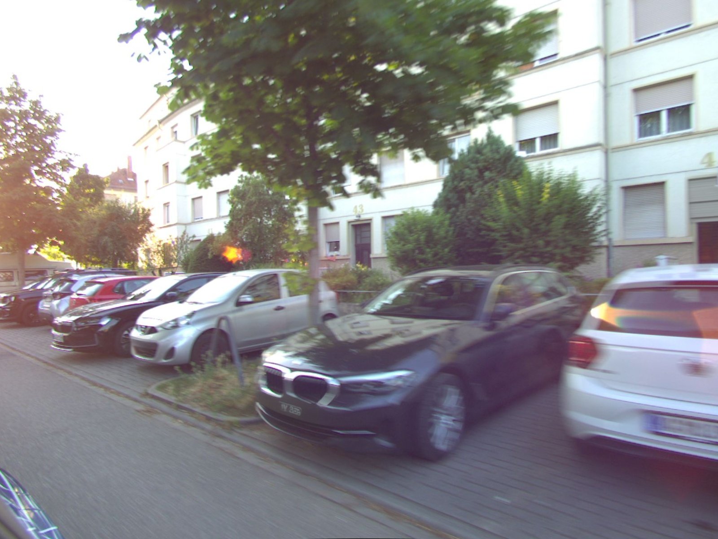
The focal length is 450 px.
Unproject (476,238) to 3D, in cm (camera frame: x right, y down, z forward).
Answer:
(324, -81, 1219)

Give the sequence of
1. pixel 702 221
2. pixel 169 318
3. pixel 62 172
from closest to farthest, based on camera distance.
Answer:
pixel 169 318, pixel 702 221, pixel 62 172

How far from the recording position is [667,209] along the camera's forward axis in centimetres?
1338

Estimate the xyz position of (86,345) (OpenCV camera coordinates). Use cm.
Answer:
(-472, 128, 786)

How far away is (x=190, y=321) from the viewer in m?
6.67

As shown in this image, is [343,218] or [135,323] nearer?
[135,323]

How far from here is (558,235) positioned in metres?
10.2

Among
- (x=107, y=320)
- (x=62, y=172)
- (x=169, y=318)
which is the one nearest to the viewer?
(x=169, y=318)

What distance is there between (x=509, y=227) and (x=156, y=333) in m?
8.05

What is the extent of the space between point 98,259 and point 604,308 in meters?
32.6

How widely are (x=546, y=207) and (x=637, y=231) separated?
5.67 meters

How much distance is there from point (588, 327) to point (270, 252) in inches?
702

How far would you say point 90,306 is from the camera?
8.65m

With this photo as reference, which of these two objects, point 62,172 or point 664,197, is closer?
point 664,197

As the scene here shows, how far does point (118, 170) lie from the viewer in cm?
7180

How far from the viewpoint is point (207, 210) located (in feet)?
103

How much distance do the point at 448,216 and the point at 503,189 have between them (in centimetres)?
159

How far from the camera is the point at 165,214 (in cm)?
3542

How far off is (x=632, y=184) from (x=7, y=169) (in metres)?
23.4

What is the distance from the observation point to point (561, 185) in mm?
10752

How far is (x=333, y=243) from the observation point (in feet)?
78.1

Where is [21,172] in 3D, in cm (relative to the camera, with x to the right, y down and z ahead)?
(-1182, -332, 1591)

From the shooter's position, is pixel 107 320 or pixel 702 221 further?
pixel 702 221
